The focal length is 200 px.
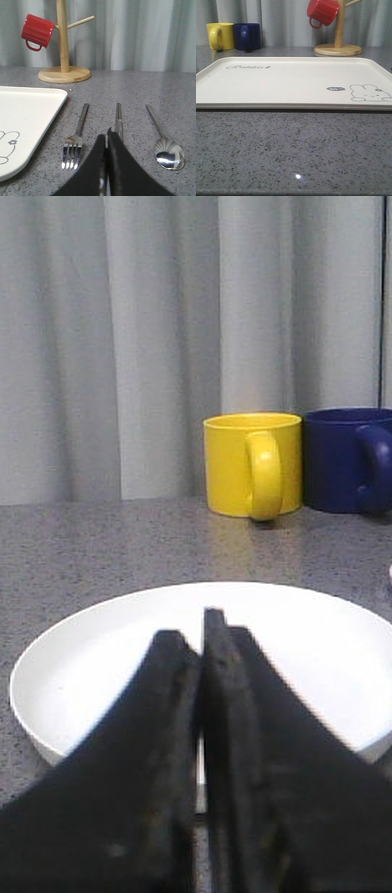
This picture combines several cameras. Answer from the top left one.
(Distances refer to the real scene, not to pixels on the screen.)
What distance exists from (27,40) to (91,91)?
8.47 inches

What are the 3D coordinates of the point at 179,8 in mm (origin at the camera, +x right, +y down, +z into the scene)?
(238, -262, 584)

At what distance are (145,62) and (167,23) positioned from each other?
0.431 feet

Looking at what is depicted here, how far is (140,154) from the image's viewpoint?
0.883 feet

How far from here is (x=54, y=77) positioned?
1.791 ft

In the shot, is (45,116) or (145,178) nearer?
(145,178)

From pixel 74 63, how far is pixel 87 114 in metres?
0.345

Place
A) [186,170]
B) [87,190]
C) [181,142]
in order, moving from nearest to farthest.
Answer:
[87,190]
[186,170]
[181,142]

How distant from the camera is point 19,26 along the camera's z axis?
0.657m

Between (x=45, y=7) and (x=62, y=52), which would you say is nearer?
(x=62, y=52)

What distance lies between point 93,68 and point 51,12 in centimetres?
21.1

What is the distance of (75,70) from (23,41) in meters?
0.217

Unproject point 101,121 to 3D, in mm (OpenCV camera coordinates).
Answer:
(6, 40, 351)

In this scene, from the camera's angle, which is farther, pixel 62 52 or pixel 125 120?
pixel 62 52

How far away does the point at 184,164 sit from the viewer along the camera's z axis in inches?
9.94

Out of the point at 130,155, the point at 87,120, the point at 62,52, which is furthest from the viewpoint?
the point at 62,52

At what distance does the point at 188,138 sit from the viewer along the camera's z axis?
0.303 metres

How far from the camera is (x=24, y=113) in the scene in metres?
0.369

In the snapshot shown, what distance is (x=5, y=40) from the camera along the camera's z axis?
2.194 feet

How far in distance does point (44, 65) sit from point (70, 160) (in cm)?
49.5

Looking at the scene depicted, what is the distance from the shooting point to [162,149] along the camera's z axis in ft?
0.902

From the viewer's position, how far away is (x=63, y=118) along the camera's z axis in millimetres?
357

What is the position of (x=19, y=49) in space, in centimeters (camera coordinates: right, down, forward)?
(-26.3, -16.4, 68.8)
